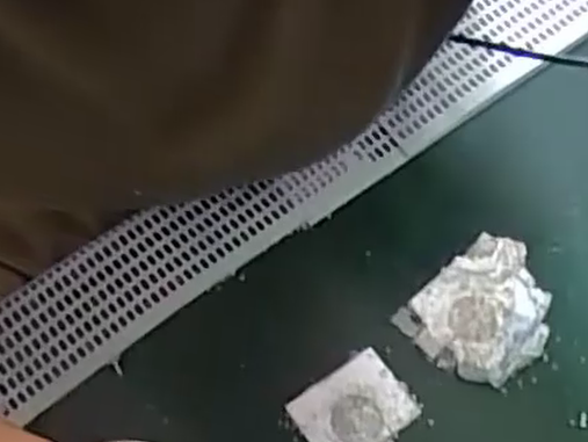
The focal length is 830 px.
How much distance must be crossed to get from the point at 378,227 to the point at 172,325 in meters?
0.10

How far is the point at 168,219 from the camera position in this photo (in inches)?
15.18

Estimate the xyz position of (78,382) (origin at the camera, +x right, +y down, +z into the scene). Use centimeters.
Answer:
(-9.5, 7.1, 36.1)

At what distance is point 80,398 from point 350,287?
129mm

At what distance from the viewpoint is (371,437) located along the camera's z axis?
35.3cm

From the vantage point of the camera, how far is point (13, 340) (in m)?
0.36

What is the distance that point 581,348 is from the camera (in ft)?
1.21

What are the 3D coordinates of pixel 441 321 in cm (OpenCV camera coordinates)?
(6.5, 4.5, 37.0)

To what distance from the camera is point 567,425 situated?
35.5 centimetres

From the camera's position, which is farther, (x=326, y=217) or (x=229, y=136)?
(x=326, y=217)

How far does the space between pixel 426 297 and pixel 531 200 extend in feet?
0.23

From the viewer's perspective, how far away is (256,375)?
1.190ft

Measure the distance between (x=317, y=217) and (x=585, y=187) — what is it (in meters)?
0.12

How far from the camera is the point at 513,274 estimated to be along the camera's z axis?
37.8cm

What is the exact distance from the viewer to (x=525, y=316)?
0.37 m

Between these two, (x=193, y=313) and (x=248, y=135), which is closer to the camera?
(x=248, y=135)

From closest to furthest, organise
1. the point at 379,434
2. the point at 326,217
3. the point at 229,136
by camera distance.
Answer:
the point at 229,136
the point at 379,434
the point at 326,217

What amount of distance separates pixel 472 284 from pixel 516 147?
7.1 cm

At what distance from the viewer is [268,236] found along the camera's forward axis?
0.39 metres

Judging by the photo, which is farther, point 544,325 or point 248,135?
point 544,325

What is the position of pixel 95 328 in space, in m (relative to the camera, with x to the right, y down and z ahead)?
(-0.089, 0.048, 0.370)

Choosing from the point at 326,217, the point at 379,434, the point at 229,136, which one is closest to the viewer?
the point at 229,136

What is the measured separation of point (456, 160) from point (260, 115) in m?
0.14
